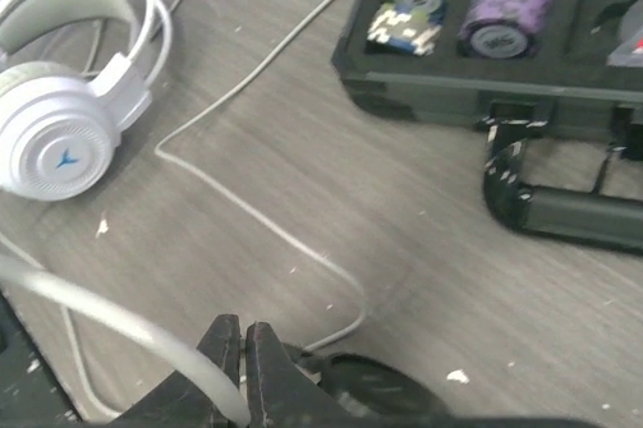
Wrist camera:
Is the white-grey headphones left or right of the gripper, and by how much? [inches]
left by 5.7 inches
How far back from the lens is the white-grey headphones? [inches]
about 14.4 inches
